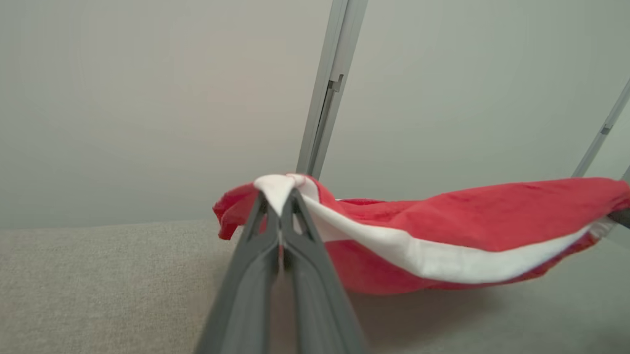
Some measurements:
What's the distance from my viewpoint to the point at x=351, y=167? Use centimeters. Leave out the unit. 72.5
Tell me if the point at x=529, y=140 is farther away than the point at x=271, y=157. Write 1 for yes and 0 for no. 1
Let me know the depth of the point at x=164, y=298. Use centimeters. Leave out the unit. 21.1
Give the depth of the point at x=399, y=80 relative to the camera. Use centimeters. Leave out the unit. 66.6
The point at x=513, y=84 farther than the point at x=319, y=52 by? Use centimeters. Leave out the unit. 24.4
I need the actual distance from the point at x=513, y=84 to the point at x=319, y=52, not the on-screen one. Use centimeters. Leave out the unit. 55.6
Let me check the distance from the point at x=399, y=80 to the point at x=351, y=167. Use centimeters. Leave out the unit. 21.7
